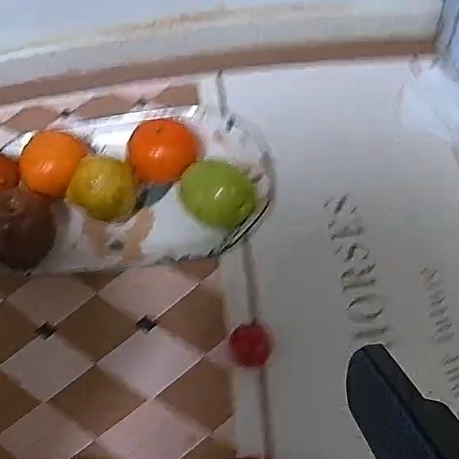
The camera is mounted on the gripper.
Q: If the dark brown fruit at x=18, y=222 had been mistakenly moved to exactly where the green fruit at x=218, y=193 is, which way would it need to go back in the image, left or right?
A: left
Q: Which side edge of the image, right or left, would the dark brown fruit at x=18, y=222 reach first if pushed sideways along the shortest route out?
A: left
